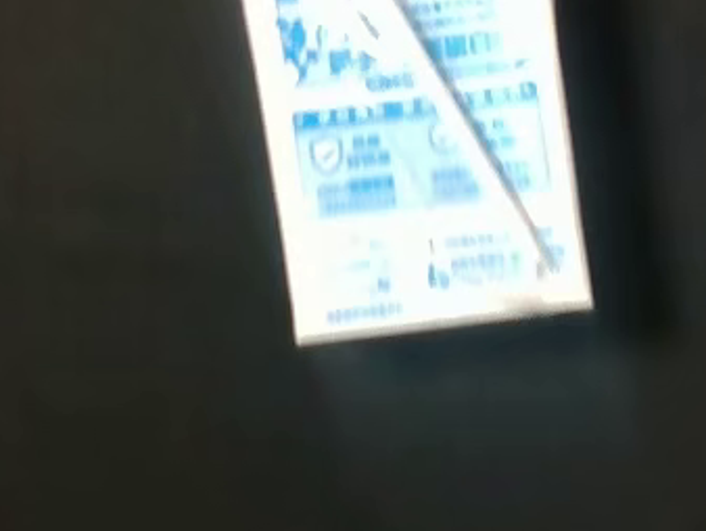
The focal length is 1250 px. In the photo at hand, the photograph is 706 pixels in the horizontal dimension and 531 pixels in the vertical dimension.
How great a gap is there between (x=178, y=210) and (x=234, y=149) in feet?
0.06

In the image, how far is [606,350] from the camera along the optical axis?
11.20 inches

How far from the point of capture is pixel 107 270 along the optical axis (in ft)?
0.97

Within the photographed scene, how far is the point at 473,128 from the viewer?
0.843ft

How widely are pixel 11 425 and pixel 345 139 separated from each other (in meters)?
0.11

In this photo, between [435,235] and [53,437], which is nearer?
[435,235]

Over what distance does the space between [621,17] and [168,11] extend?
10.3 centimetres

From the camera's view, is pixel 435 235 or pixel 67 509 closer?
pixel 435 235

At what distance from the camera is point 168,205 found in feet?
0.96

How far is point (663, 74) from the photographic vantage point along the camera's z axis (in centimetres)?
28.2

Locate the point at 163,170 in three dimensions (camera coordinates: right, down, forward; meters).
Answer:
(-0.043, -0.022, 0.293)

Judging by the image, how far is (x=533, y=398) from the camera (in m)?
0.29

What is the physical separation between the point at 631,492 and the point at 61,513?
0.13 metres

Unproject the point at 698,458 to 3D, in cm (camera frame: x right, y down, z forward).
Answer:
(7.9, 4.4, 28.3)

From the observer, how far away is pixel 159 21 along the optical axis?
0.960ft

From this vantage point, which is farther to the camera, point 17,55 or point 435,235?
point 17,55

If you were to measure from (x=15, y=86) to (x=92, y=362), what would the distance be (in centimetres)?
6.5

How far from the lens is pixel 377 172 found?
25.9 cm

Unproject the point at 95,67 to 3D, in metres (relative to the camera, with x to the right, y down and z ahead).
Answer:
(-0.059, -0.045, 0.294)

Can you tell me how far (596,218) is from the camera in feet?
0.93

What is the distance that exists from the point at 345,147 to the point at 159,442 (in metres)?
0.09
